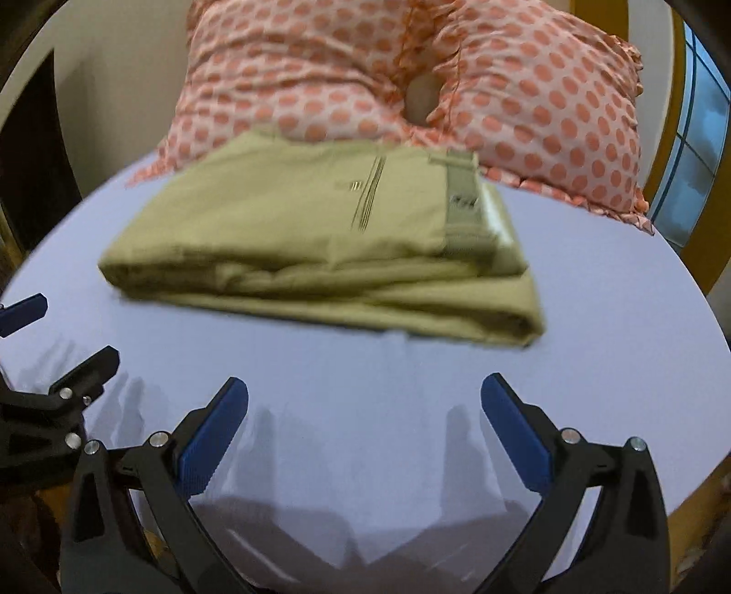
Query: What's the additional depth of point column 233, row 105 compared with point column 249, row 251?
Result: 170 millimetres
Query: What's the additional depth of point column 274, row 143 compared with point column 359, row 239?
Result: 109 millimetres
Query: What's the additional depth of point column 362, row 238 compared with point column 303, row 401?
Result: 36 millimetres
